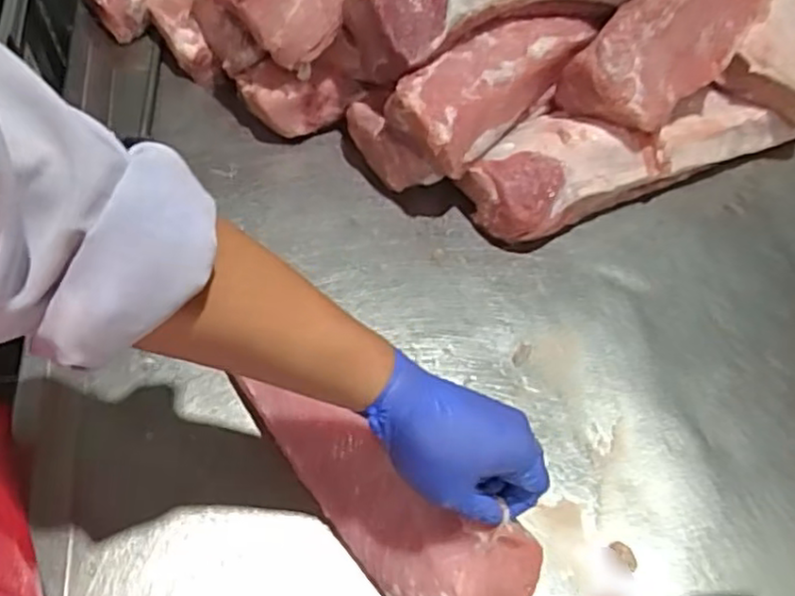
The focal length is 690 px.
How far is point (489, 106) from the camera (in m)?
0.673
